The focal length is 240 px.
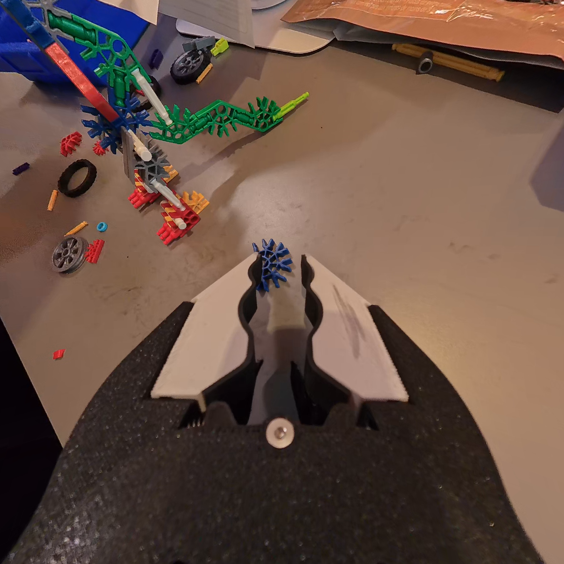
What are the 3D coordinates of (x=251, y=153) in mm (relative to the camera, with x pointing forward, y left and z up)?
(206, 26, 112)

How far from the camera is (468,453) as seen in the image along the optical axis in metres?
0.052

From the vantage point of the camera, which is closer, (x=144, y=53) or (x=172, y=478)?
(x=172, y=478)

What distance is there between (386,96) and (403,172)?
73 mm

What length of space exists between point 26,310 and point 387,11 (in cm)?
39.9

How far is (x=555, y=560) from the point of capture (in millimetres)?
97

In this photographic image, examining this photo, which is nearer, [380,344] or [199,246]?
[380,344]

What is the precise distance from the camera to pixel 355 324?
8.6 cm

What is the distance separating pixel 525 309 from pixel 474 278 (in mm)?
27

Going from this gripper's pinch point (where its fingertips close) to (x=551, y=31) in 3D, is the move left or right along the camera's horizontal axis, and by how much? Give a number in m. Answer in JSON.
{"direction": "right", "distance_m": 0.157}

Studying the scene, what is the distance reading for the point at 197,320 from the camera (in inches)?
3.39

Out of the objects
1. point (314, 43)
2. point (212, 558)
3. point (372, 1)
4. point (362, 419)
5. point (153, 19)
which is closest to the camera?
point (212, 558)

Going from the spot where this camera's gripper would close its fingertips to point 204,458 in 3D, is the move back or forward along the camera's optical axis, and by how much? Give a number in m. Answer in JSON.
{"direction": "back", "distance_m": 0.105}

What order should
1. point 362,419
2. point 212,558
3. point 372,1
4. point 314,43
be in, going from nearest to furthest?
point 212,558 → point 362,419 → point 372,1 → point 314,43

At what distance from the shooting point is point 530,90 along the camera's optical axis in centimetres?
15.6

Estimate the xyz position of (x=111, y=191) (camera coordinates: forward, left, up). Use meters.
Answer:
(0.241, 0.174, 0.093)

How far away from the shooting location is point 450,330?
13.0 cm

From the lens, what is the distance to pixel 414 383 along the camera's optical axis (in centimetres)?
6.6

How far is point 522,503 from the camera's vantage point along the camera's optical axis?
0.104m

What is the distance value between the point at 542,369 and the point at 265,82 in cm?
29.7

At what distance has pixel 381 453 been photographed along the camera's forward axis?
48 millimetres

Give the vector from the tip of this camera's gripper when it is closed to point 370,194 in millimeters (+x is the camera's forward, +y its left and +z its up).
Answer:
(13, -62, 47)

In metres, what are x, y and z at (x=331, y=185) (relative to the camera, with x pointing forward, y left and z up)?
(0.176, -0.037, 0.072)

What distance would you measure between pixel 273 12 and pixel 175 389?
0.362 m

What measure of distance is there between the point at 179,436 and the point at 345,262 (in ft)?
0.434

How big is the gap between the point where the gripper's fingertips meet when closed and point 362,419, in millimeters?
105

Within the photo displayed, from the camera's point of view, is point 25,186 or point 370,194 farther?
point 25,186
